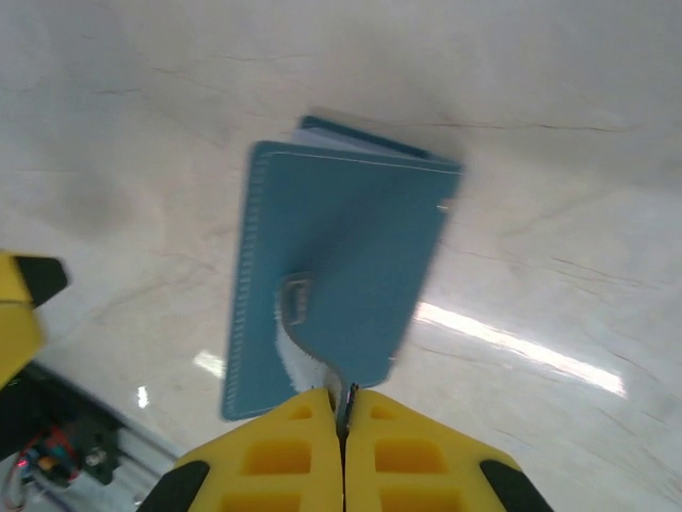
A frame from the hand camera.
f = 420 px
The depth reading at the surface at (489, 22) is 14.7 centimeters.
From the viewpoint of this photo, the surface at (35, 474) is 39.9 centimeters away.
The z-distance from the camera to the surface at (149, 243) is 25.1 centimeters.
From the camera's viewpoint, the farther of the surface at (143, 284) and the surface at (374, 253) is the surface at (143, 284).
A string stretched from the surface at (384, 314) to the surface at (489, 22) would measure 11.5 centimeters.
